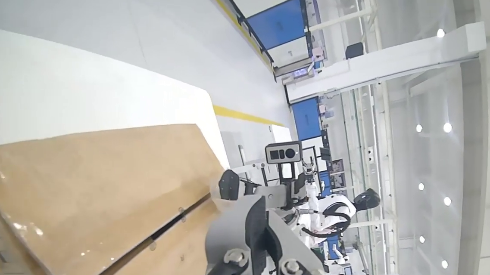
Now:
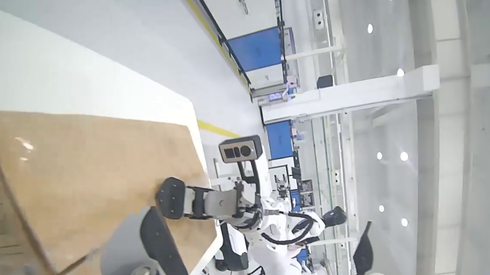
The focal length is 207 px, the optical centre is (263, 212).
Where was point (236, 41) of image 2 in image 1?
[256, 18]
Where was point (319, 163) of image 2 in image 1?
[350, 140]
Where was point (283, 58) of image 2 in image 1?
[307, 30]
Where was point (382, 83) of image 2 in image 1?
[419, 47]
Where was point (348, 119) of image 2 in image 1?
[382, 90]
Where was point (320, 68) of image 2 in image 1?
[348, 36]
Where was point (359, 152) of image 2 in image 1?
[396, 125]
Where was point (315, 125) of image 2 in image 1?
[345, 100]
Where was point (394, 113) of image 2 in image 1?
[435, 80]
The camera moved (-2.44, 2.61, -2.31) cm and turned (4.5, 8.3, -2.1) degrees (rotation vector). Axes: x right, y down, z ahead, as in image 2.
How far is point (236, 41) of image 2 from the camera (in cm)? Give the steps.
Match in image 1: (256, 18)
Lens distortion: too large to triangulate
Depth by eye ≈ 346.8 cm
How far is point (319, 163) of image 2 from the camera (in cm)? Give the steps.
Match in image 1: (350, 140)
Lens distortion: small
With the camera's turn undone = (350, 140) rotated by (-4.5, -8.3, 2.1) degrees = (317, 163)
Shift in x = 317 - 319 = -2 px, too small to triangulate
Depth by eye ≈ 679.2 cm
